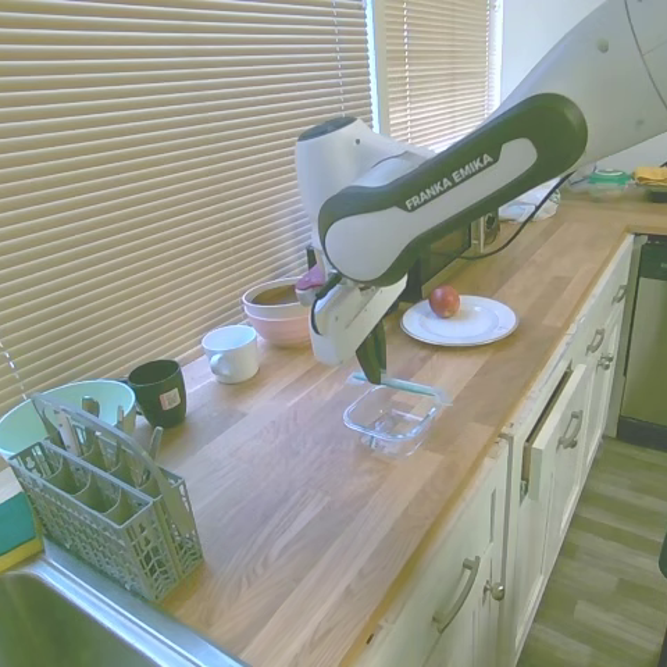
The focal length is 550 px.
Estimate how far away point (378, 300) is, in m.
0.708
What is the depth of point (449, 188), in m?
0.439
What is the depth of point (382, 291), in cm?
71.4
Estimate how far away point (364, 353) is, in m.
0.736
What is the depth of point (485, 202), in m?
0.436
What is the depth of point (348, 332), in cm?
65.1
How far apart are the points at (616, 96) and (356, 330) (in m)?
0.381
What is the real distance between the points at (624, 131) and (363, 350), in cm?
42.5
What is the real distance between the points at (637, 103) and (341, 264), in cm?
27.1
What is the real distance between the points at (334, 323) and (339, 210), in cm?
16.6
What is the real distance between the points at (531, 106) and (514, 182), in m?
0.055
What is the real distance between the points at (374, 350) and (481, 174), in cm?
35.4
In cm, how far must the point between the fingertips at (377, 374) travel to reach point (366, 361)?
3.6
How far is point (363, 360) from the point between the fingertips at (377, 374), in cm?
3.9
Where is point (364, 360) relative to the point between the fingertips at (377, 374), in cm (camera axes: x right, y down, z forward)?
-1.7, -2.1, -2.8
